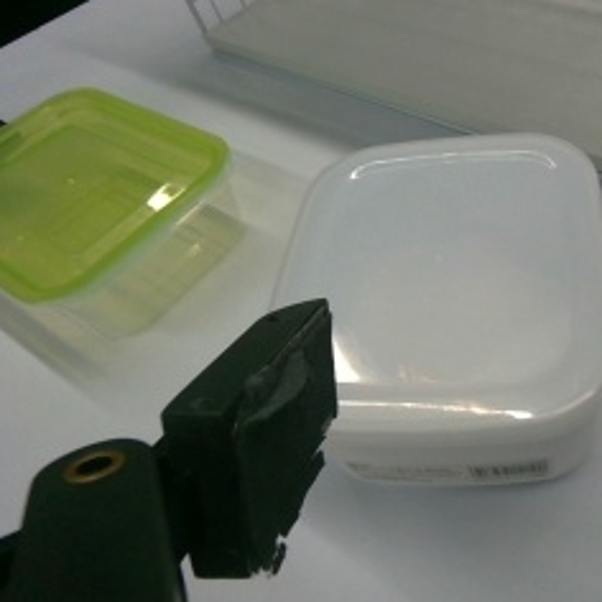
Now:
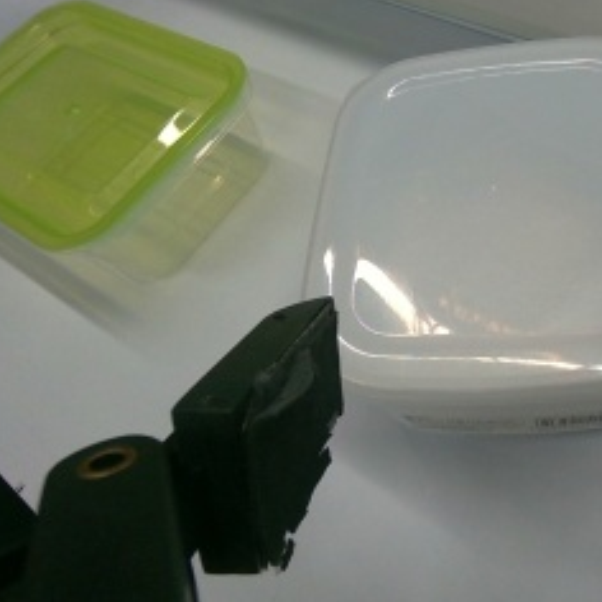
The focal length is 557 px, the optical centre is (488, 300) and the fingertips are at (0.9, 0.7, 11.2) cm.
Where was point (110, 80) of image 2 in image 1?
[106, 156]
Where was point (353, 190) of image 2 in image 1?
[313, 254]
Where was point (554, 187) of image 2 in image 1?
[491, 256]
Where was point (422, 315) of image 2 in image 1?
[368, 364]
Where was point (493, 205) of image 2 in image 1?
[437, 270]
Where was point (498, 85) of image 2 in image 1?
[448, 170]
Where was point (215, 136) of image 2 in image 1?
[195, 206]
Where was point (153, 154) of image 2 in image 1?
[135, 221]
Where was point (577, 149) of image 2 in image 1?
[513, 225]
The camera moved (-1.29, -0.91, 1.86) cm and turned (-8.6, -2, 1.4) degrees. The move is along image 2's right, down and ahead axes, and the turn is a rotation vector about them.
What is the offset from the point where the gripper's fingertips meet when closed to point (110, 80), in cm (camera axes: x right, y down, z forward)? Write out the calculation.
Same point in image 1: (106, 156)
Lens distortion: small
With the camera's turn undone = (106, 156) rotated by (8.6, 2, -1.4) degrees = (111, 77)
Disparity in y = 77 − 80 = -3 px, too small to triangulate
Depth ≈ 24.9 cm
Right of the camera ≈ -17.1 cm
Down from the camera ≈ -10.0 cm
From the fingertips = (right, down, depth) − fingertips = (-17.1, -10.0, 24.9) − (0.9, 0.7, 11.2) = (-18.0, -10.7, 13.7) cm
Between the fingers? no
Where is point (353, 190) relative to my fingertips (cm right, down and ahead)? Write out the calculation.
Same point in image 1: (313, 254)
Lens distortion: small
With the camera's turn undone = (313, 254) rotated by (8.6, 2, -1.4) degrees = (328, 173)
Disparity in x = 328 − 353 = -25 px
Pixels from centre = 328 − 488 = -160 px
Depth = (focal length × move right − pixels from centre × move ahead) / disparity = (557 × (-1.29) − (-160) × 1.86) / (-25) = (-718.53 − (-297.6)) / (-25) = -420.93 / (-25) = 16.8 cm
Right of the camera = (x − centre x) × depth / focal length = (353 − 488) × 16.8 / 557 = -4.1 cm
Down from the camera = (y − centre y) × depth / focal length = (190 − 300) × 16.8 / 557 = -3.3 cm
From the fingertips = (right, down, depth) − fingertips = (-4.1, -3.3, 16.8) − (0.9, 0.7, 11.2) = (-5.0, -4.0, 5.6) cm
Between the fingers? no
